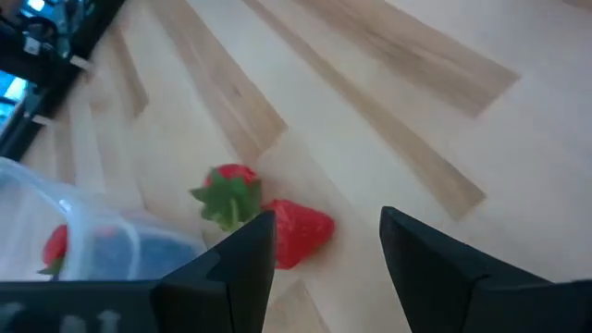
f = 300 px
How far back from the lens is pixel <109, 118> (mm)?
About 337 millimeters

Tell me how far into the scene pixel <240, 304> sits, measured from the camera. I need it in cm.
About 6.5 centimeters

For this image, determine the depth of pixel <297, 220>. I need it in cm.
About 13.2 centimeters

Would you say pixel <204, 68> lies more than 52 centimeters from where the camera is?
No

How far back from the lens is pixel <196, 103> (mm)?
About 248 millimeters

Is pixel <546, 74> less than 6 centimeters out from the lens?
No

